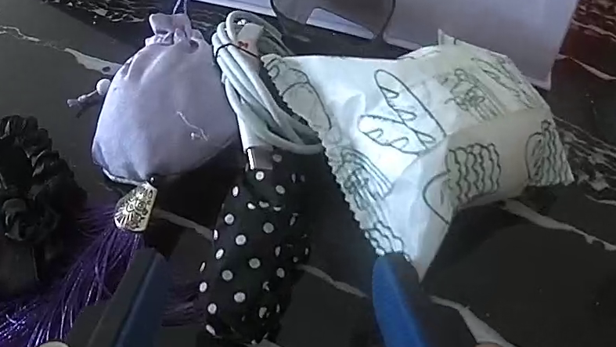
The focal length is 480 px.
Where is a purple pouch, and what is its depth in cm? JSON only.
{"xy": [164, 119], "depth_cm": 16.2}
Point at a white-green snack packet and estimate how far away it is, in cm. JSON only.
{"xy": [426, 133], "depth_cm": 12.7}
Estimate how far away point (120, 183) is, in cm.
18.4
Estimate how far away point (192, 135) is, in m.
0.160
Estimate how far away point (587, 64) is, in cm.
20.9
